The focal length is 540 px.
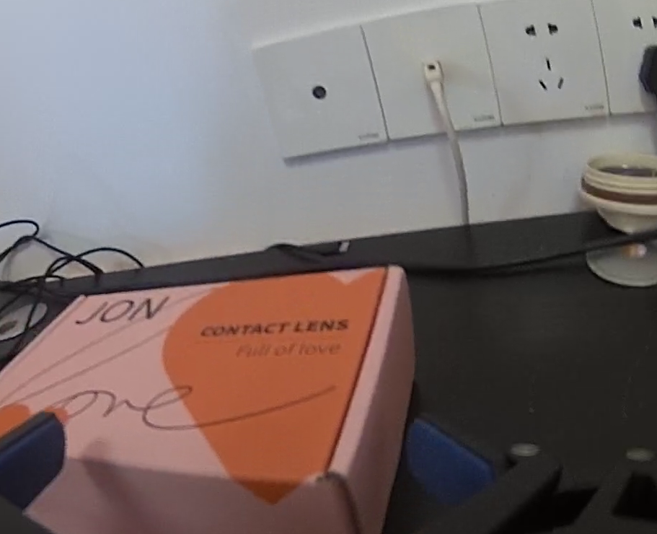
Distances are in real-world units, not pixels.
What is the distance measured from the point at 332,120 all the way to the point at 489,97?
119 millimetres

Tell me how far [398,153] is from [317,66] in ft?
0.29

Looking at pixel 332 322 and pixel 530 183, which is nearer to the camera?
pixel 332 322

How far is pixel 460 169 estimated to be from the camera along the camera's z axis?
0.36 metres

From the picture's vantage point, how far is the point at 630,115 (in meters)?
0.34

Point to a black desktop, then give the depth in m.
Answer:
[554,348], 0.245 m

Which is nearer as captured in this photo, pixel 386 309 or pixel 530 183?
pixel 386 309

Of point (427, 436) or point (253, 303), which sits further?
point (253, 303)

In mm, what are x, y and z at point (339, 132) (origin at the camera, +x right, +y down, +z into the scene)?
(10, -102, 399)

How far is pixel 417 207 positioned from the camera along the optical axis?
16.32 inches

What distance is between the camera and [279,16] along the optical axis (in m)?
0.37

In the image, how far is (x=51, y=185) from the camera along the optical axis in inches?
18.78

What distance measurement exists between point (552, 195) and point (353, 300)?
266mm

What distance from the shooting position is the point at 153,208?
465 mm

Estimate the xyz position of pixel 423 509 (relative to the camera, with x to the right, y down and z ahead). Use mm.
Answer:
(36, 84, 174)

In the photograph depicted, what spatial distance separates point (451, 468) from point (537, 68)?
32.2 cm

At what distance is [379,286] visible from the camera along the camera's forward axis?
0.633ft

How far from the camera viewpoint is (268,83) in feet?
1.29
